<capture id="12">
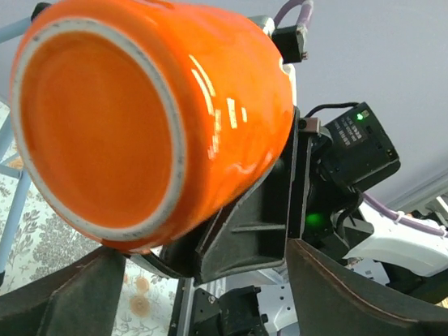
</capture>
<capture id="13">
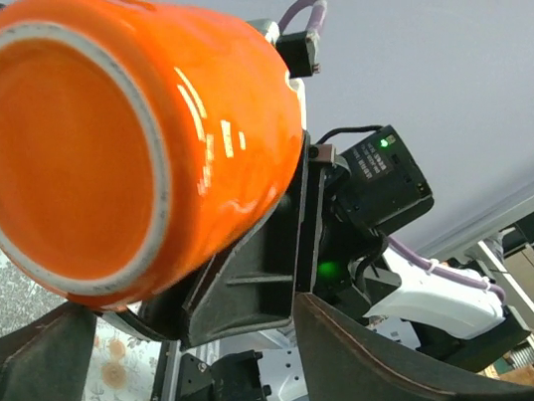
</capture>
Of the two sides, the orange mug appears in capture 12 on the left.
